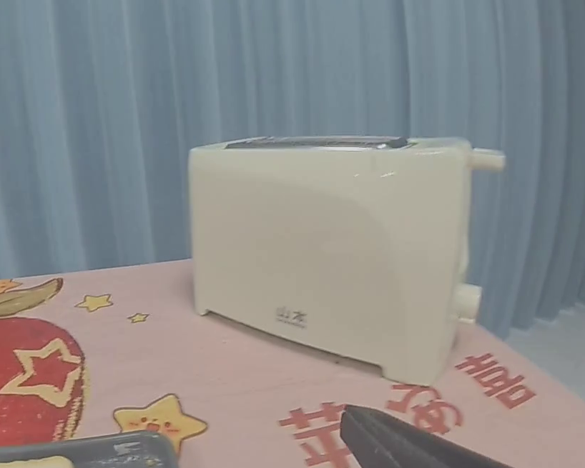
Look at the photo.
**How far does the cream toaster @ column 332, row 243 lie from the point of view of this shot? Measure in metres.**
The camera is 0.263 m from the cream toaster @ column 332, row 243.

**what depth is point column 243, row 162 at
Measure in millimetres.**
Estimated at 281 mm.

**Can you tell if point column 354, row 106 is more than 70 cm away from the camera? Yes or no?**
yes

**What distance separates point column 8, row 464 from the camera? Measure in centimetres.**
It's 14.4 cm away.

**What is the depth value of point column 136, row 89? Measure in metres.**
Approximately 0.814 m.

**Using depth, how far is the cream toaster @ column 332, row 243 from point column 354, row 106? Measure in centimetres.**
roughly 88.7 cm

